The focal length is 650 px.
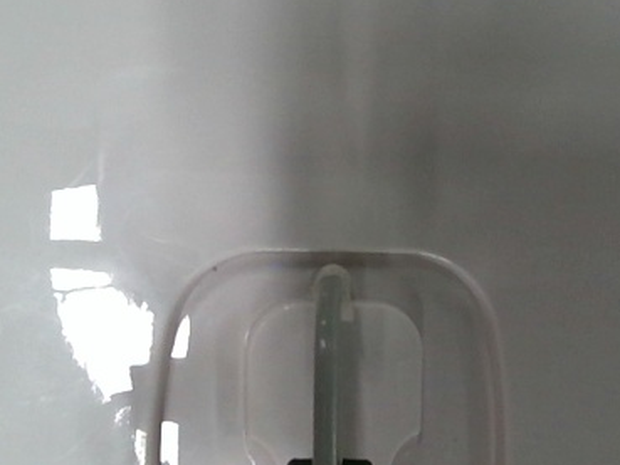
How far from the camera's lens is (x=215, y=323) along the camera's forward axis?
0.767 ft

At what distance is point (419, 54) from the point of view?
0.759 ft

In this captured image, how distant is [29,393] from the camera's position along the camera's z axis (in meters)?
0.231

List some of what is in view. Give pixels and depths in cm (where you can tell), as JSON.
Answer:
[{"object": "lid", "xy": [42, 96], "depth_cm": 23.1}, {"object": "clear handle", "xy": [328, 350]}]

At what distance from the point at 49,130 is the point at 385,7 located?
0.405ft

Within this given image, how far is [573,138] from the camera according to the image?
0.236m

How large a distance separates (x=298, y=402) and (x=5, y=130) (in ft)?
0.443

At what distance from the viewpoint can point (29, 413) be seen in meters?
0.231

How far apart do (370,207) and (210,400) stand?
0.089 m

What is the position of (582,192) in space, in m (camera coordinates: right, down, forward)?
(0.103, -0.015, 0.238)

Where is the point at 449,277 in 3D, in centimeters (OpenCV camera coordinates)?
(5.2, 1.7, 23.9)

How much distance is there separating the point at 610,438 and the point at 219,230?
0.553ft

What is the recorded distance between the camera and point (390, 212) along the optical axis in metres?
0.237

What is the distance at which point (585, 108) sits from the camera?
23.6 centimetres

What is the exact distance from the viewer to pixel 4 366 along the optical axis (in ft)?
0.754
